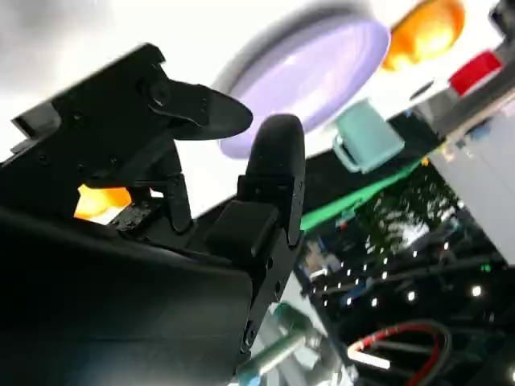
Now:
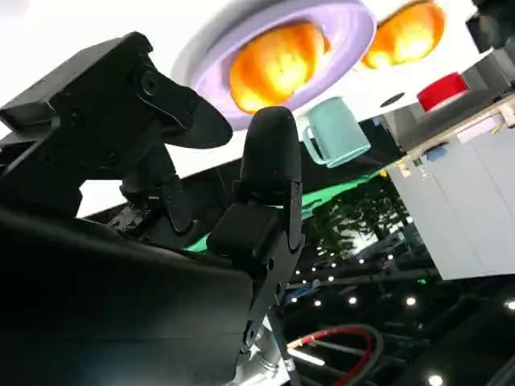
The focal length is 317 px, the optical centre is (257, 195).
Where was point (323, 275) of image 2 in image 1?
[375, 272]
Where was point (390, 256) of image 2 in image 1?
[446, 246]
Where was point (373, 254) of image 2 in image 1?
[426, 245]
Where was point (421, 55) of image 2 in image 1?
[443, 49]
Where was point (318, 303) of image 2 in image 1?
[375, 302]
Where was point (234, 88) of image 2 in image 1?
hidden
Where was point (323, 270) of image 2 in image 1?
[374, 268]
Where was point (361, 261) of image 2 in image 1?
[414, 254]
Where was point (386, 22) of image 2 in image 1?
[400, 26]
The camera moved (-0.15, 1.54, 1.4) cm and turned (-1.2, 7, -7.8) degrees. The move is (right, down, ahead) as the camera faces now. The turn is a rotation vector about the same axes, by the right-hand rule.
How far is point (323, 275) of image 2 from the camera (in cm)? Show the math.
In image 1: (375, 272)
Lens distortion: small
With the camera's turn undone = (375, 272) rotated by (1.2, -7, 7.8) degrees = (322, 275)
Shift in x = 322 - 323 = -1 px, too small to triangulate
Depth ≈ 461.7 cm
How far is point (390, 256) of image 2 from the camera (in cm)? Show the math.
In image 1: (446, 246)
Lens distortion: small
With the camera's turn undone = (446, 246) rotated by (1.2, -7, 7.8) degrees = (389, 257)
Shift in x = 389 - 390 = -1 px, too small to triangulate
Depth ≈ 426.4 cm
